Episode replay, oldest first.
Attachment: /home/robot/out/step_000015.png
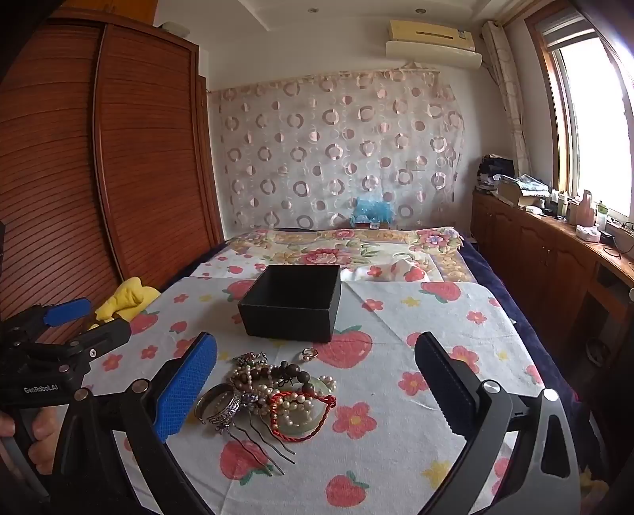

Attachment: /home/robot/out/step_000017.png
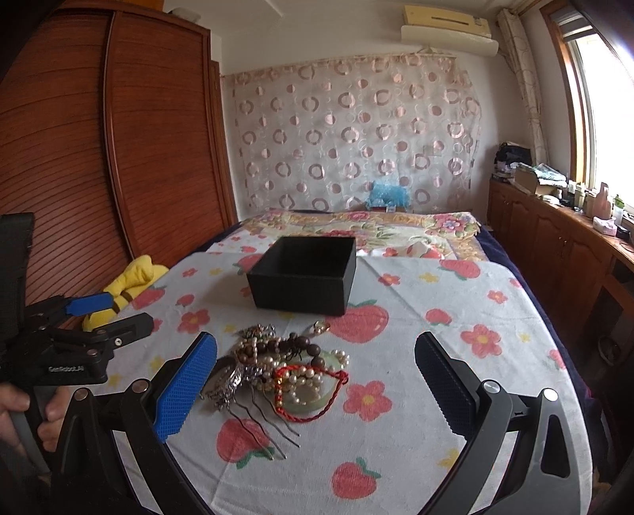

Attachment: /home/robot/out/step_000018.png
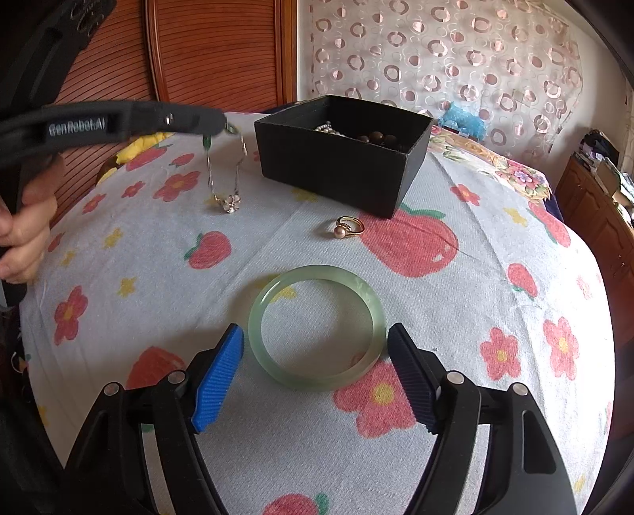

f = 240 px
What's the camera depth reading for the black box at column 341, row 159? It's 0.16 m away.
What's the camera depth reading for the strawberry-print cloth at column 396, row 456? The strawberry-print cloth at column 396, row 456 sits about 0.08 m away.
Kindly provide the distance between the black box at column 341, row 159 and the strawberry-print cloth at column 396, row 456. It's about 0.18 m.
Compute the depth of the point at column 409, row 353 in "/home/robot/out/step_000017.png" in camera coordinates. Around 0.24 m.
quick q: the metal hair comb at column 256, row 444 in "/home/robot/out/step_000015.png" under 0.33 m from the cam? Yes.
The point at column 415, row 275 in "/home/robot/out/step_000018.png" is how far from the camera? It's 0.15 m away.
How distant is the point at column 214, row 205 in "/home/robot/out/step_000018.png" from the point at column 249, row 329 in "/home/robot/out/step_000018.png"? Straight line: 0.12 m.
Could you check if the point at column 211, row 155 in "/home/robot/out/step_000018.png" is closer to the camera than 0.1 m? No.
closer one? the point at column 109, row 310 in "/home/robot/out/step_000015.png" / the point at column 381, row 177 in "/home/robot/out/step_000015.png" The point at column 109, row 310 in "/home/robot/out/step_000015.png" is closer.
